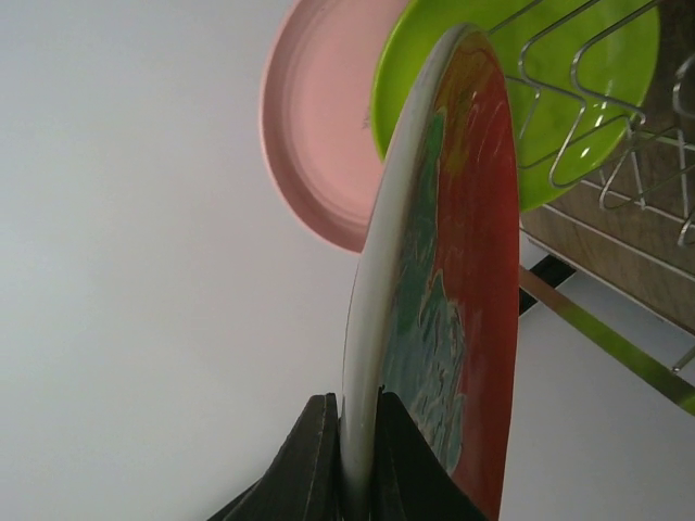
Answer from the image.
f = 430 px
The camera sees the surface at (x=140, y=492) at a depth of 510 millimeters.
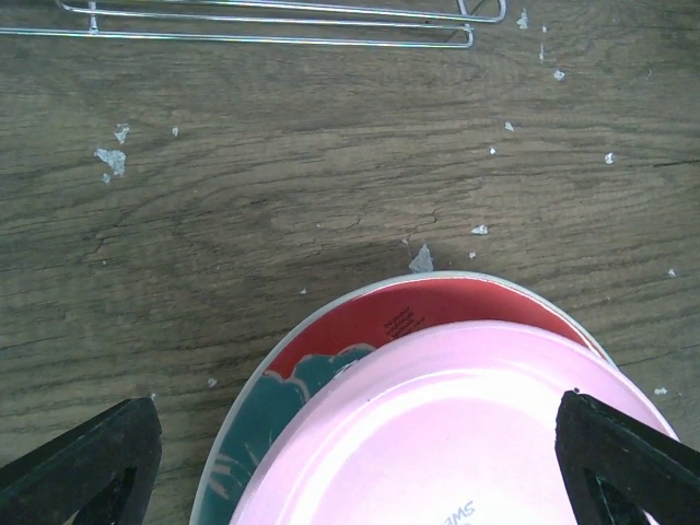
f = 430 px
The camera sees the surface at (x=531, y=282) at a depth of 250 millimeters.
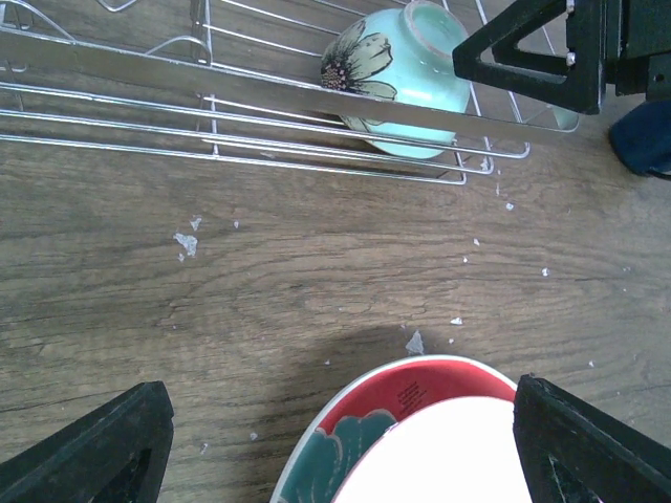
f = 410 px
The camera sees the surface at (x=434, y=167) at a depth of 351 millimeters.
